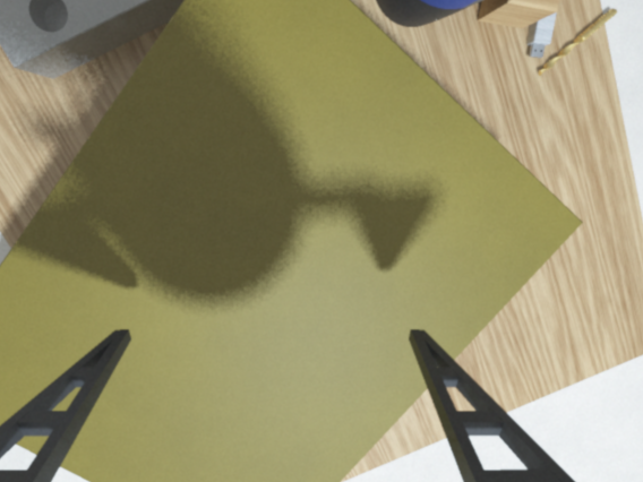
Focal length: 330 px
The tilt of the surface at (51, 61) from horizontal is 90°.
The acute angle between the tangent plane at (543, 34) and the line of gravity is 90°.
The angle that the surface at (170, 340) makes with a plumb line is 90°.
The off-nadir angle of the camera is 19°.
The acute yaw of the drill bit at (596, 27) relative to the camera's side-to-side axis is 40°.
